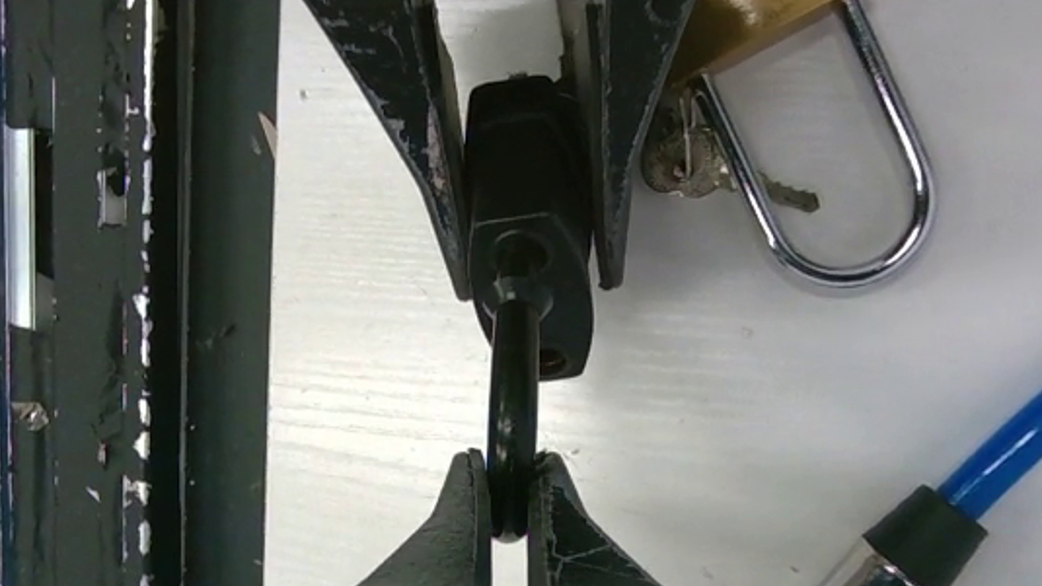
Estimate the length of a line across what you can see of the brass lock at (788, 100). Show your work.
Physical size ≈ 4.8 cm
Edges: (707, 124), (891, 72)
Apparent size = √((891 - 707)² + (124 - 72)²) = 191 px
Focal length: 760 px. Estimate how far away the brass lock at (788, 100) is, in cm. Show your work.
Depth = focal length × physical size / apparent size = 760 × 4.8 / 191 = 19.1 cm
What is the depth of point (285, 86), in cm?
24.0
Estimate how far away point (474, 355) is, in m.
0.236
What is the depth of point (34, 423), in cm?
27.5
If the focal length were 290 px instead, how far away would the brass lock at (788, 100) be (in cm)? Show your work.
Depth = focal length × physical size / apparent size = 290 × 4.8 / 191 = 7.3 cm
